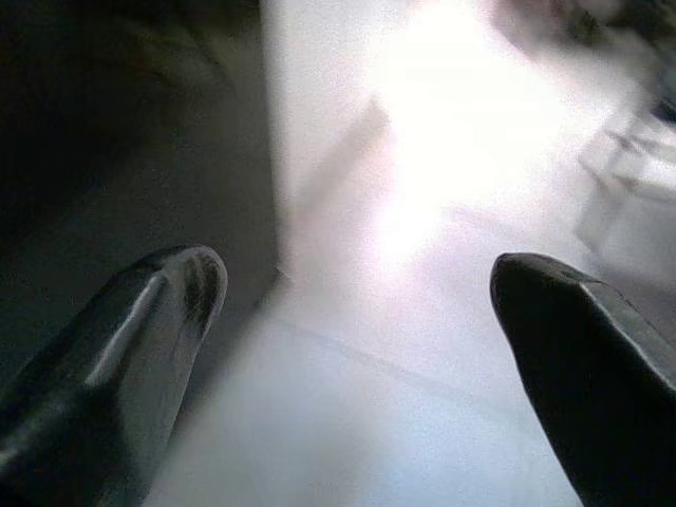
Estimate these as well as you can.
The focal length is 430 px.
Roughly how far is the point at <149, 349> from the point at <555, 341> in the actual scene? 2.7 in.
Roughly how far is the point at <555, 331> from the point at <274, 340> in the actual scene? 34.4 in.
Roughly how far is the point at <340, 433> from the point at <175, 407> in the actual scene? 31.1 in.
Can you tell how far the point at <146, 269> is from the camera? 2.9 in.
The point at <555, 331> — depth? 3.0 in.
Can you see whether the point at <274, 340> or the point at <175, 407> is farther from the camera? The point at <274, 340>.
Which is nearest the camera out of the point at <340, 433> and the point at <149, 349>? The point at <149, 349>.
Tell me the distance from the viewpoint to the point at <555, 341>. 3.0 in.
